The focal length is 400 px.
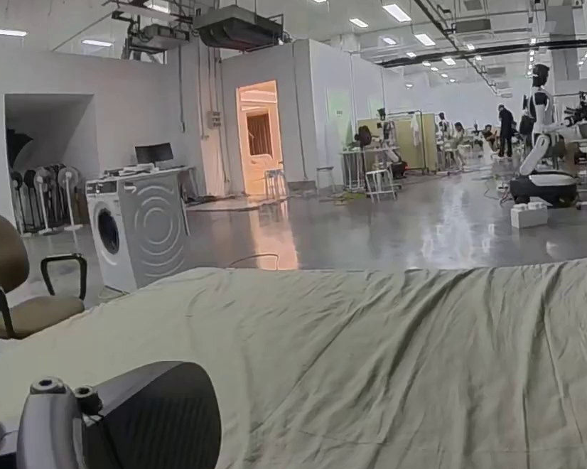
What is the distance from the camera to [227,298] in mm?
1288

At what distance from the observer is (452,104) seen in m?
7.01

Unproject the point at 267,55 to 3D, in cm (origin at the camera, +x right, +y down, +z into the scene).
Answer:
(-70.4, -357.5, 783.6)

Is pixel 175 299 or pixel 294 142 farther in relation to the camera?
pixel 294 142

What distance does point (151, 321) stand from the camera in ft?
3.88

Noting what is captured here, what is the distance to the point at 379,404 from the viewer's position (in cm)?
63.9

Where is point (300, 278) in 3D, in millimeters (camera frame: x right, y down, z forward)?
(19, 147, 1390)

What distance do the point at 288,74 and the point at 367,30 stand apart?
1913 millimetres

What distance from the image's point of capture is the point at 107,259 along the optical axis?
10.180 feet

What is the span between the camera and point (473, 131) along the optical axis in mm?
6903

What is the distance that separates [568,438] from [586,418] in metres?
0.05

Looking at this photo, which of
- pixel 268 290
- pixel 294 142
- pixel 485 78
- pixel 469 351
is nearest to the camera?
pixel 469 351

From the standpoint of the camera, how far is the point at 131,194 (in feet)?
9.38

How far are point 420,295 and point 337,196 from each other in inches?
226.22

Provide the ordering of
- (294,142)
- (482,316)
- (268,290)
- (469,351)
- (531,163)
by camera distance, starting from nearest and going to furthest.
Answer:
(469,351)
(482,316)
(268,290)
(531,163)
(294,142)

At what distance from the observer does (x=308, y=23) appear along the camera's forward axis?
788.8cm

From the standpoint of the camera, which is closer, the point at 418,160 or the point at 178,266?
the point at 178,266

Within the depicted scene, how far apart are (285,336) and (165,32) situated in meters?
8.16

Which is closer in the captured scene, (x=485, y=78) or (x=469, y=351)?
(x=469, y=351)

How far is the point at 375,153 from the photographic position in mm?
6614

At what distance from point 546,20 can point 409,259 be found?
243.42 inches

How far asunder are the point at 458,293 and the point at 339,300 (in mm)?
329

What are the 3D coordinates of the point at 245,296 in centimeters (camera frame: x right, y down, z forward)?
(-15.6, 19.3, 128.5)
